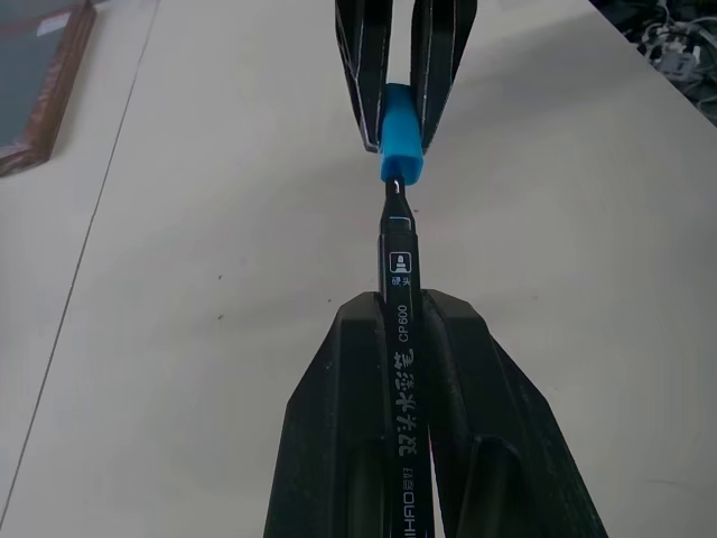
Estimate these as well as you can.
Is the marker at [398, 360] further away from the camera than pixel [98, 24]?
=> no
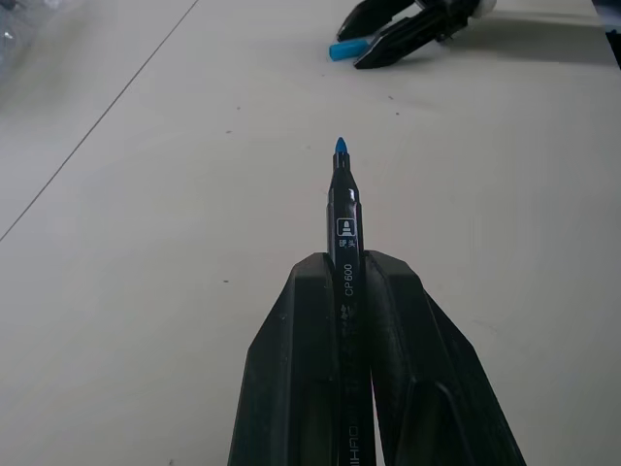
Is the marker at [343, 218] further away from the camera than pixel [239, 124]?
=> no
